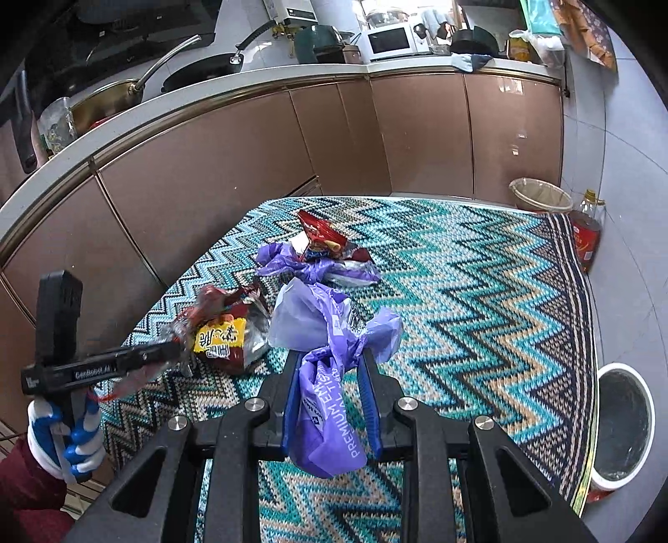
**Tell me how far into the scene the surface at (501, 408) sits, measured from the camera.**
Approximately 14.3 centimetres.

**What's the z-distance of the purple bag at (329, 409) from the camera?**
Approximately 8.9 centimetres.

**Less than 30 centimetres from the camera: is that where the surface at (519, 392) is? (Y/N)**
Y.

